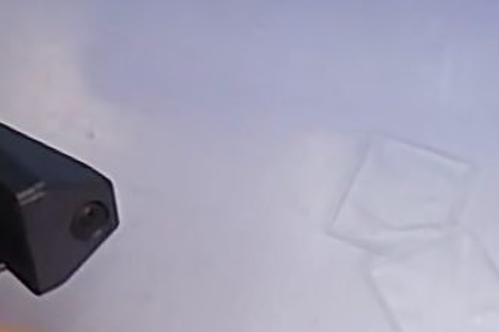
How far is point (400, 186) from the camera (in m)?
0.314
